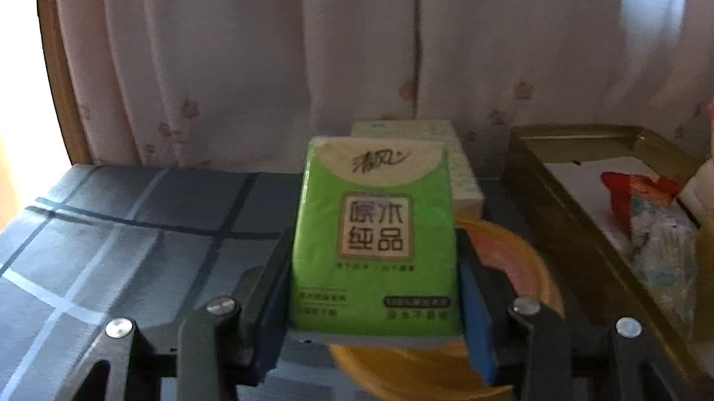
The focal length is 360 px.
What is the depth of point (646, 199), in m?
0.222
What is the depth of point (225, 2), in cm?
25.6
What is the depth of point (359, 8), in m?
0.269
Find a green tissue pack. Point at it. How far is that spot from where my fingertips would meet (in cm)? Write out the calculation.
Where the fingertips would meet: pixel (375, 242), depth ≈ 13.1 cm
Green tissue pack: pixel (376, 229), depth ≈ 10.4 cm
Forward = object depth - fingertip depth = 10.4 - 13.1 = -2.7 cm
Right of the fingertips ≈ 0.0 cm
Down from the fingertips ≈ -1.1 cm
Total distance = √(forward² + right² + down²) = √((-2.7)² + 0.0² + (-1.1)²) = 2.9 cm
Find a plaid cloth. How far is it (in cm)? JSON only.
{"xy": [142, 245], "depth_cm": 23.2}
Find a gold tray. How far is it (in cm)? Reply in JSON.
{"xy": [583, 258], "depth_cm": 19.2}
